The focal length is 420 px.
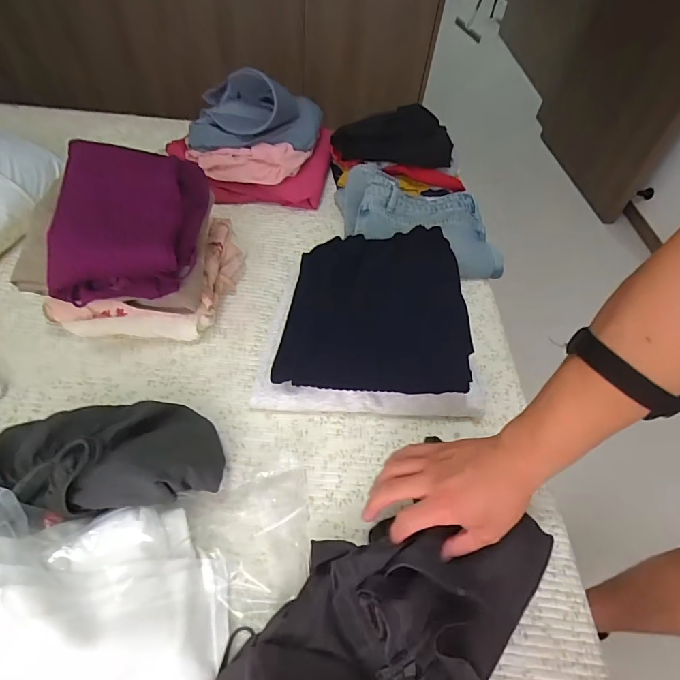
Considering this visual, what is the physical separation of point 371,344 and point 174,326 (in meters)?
0.287

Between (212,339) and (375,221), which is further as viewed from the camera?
(375,221)

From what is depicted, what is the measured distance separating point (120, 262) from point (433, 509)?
1.451 feet

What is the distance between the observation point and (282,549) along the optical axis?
460 mm

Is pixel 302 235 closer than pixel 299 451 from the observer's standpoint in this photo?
No

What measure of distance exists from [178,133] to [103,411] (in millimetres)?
875

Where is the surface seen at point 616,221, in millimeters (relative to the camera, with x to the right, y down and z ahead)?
(1218, -521, 1857)

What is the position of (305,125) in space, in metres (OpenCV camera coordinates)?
(-0.068, -0.432, 0.854)

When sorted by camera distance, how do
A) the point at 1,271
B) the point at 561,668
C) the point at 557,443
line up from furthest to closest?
the point at 1,271
the point at 561,668
the point at 557,443

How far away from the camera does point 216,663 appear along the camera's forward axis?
39.4cm

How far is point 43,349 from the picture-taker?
2.053 feet

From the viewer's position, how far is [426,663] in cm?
37.2

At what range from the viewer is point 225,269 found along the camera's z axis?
0.682 m

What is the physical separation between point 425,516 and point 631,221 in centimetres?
202.2

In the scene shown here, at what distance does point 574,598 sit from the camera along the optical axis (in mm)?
468

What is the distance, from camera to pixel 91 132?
1048 mm

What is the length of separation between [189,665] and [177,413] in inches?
9.75

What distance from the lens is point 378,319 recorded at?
0.620 m

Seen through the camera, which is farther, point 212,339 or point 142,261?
point 212,339

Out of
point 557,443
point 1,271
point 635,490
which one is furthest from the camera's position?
point 635,490

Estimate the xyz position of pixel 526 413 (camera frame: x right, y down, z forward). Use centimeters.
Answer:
(17.0, 6.7, 38.4)

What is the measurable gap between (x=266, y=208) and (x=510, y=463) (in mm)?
693

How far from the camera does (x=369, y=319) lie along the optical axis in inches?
24.48
